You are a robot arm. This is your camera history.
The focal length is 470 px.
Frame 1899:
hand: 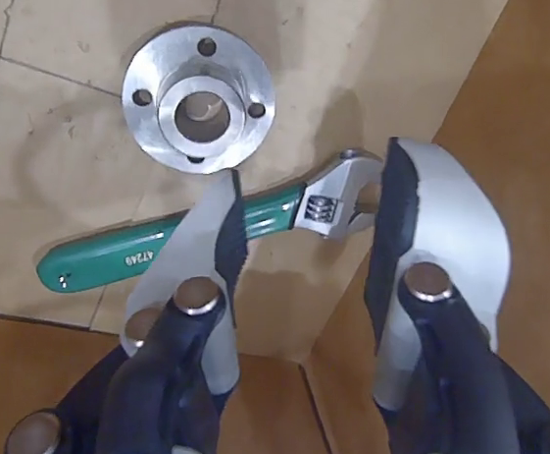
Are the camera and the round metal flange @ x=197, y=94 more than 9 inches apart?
no

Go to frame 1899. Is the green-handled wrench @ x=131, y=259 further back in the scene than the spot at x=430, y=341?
yes

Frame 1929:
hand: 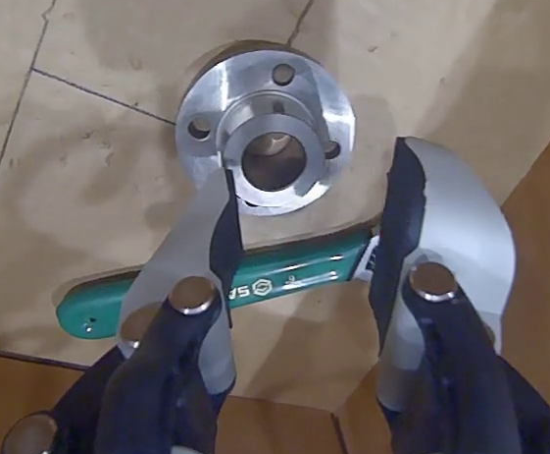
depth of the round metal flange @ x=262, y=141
5.7 inches

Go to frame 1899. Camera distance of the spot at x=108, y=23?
6.5 inches

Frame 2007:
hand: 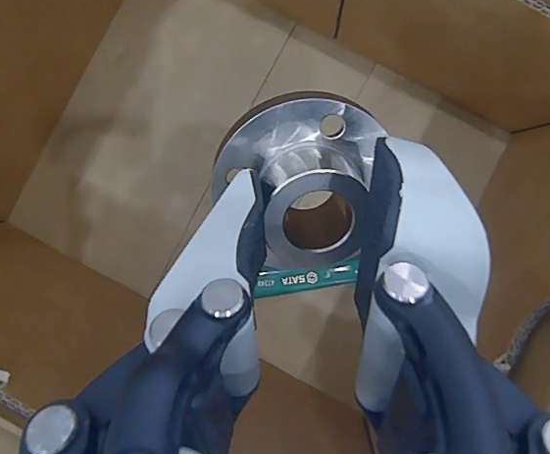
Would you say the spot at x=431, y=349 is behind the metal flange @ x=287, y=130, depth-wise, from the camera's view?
no

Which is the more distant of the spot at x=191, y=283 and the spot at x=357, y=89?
the spot at x=357, y=89

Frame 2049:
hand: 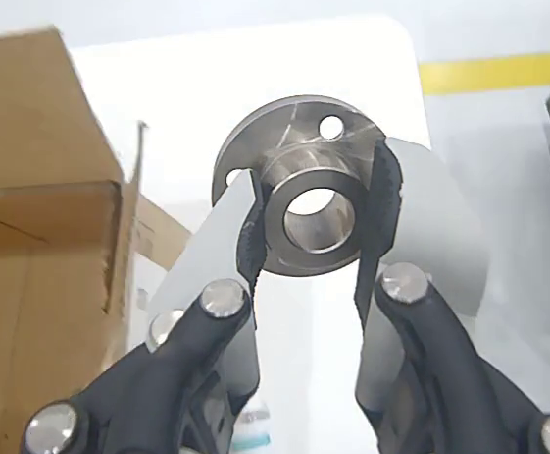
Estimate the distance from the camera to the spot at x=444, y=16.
48.6 inches

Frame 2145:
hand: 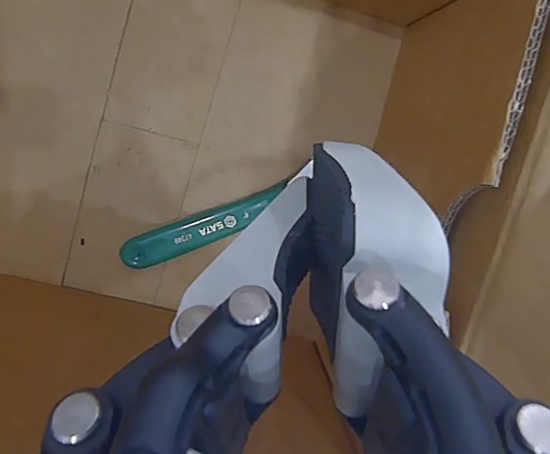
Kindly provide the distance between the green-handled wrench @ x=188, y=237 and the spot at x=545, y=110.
8.6 inches

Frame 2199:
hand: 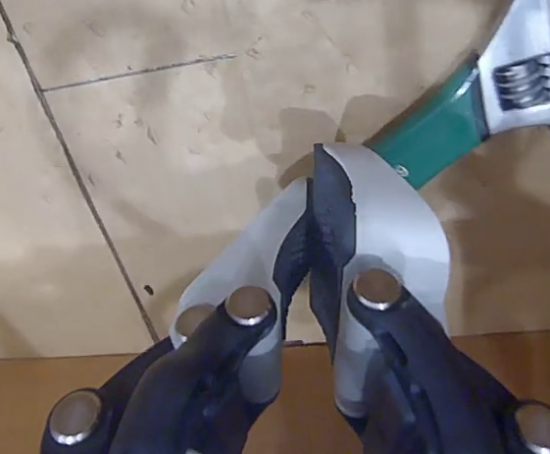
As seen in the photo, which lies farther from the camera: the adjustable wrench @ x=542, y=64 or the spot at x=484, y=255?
the spot at x=484, y=255

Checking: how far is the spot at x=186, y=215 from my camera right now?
6.3 inches

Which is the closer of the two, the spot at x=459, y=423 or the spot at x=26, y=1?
the spot at x=459, y=423

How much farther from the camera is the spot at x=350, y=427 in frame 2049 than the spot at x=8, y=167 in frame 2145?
5.8 inches

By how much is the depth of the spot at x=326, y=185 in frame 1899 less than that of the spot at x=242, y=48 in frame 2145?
3.4 inches

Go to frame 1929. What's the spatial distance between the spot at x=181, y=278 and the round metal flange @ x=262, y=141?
2.4 inches

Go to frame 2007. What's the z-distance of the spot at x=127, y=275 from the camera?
13.5 inches

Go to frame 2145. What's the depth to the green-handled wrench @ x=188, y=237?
12.0 inches

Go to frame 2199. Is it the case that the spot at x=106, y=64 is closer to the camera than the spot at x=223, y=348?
no

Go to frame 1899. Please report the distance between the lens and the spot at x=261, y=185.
8.3 inches

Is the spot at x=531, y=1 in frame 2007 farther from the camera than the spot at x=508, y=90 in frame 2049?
no

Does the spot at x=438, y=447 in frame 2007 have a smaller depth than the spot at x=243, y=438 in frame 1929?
yes

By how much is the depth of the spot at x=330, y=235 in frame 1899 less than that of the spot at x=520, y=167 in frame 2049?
34.0 inches

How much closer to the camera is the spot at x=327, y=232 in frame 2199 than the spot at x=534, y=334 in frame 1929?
1.9 inches

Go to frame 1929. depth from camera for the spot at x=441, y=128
6.5 inches

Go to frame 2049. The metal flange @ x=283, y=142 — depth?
5.3 inches

